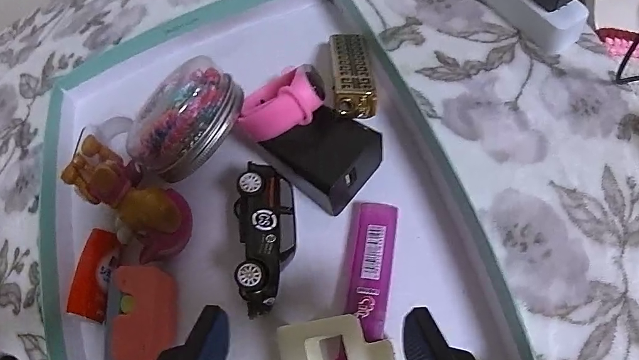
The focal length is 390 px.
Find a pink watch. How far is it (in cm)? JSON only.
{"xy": [285, 102], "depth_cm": 17.3}
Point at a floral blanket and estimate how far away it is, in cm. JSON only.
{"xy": [557, 159], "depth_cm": 19.8}
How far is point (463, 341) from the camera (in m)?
0.171
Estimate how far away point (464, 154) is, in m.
0.208
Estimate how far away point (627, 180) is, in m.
0.185
